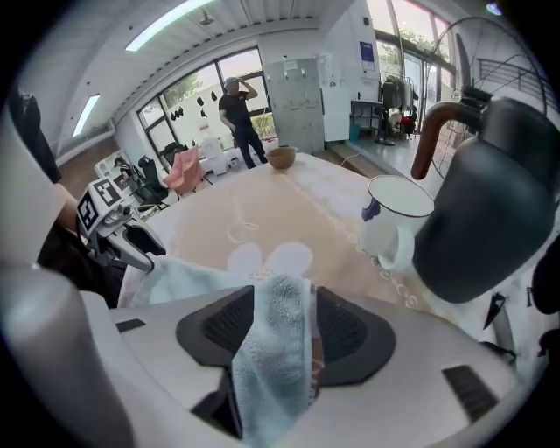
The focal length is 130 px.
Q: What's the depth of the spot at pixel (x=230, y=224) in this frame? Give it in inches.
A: 10.7 inches
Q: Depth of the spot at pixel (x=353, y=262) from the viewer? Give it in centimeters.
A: 16.8 centimeters
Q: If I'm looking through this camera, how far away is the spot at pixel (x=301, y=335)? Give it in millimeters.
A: 116 millimeters
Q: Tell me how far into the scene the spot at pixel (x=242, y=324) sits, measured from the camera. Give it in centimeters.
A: 7.7 centimeters
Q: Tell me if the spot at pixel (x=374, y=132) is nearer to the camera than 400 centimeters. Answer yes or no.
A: Yes
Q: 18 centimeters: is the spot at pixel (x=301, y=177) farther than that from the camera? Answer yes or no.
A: Yes
